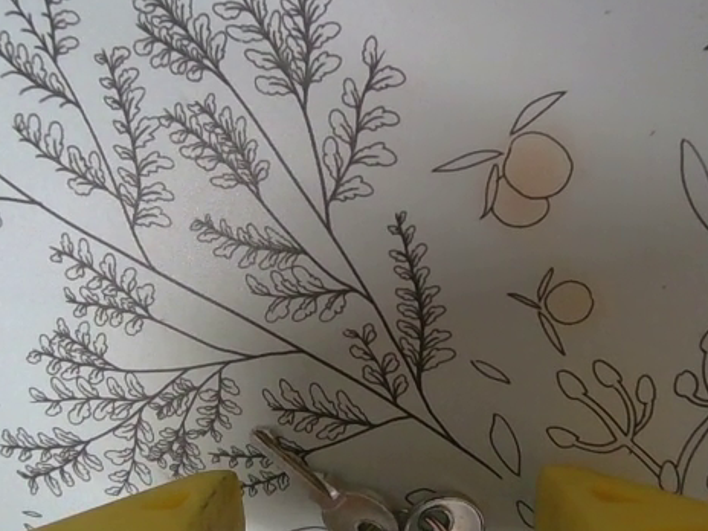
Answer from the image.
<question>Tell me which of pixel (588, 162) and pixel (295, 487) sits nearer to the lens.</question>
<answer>pixel (588, 162)</answer>
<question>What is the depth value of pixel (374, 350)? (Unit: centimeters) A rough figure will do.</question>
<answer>9 cm</answer>
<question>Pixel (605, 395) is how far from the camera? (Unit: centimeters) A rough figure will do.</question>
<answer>9 cm</answer>
